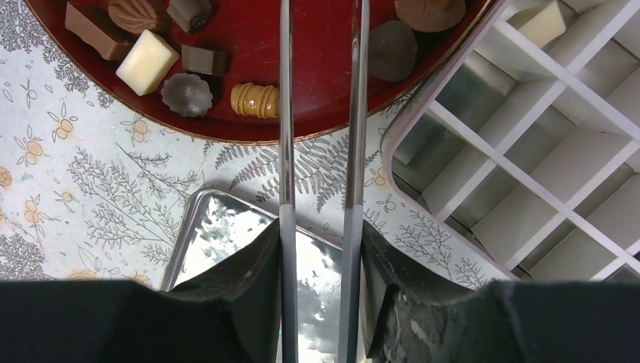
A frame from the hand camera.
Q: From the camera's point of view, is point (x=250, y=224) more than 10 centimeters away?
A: Yes
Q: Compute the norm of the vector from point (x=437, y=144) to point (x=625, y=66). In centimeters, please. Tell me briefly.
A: The distance separating point (x=437, y=144) and point (x=625, y=66) is roughly 11.0 centimeters.
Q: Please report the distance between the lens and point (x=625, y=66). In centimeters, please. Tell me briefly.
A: Point (x=625, y=66) is at a depth of 18.4 centimeters.
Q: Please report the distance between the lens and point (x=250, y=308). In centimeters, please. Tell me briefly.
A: Looking through the camera, point (x=250, y=308) is about 7.1 centimeters away.
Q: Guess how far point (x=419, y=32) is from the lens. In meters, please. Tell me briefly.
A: Relative to the camera, point (x=419, y=32) sits at a depth of 0.181 meters.
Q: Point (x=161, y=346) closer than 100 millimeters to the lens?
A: Yes
